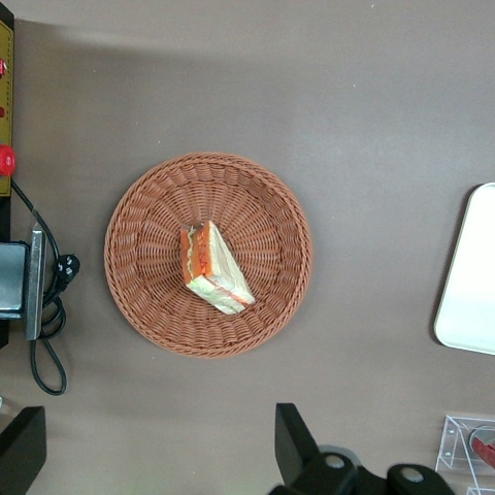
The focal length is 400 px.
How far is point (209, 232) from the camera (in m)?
0.543
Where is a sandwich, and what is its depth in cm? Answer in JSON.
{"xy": [211, 268], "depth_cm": 48.8}
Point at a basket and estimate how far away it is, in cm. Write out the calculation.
Pixel: (141, 216)
Edges: (104, 254), (311, 254)
Size in the image = 311 - 104 = 207 px
True size ~ 29.2 cm
Depth = focal length * true size / size in the image = 400 * 29.2 / 207 = 56.4 cm
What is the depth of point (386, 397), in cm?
65.5
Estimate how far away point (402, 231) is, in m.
0.620
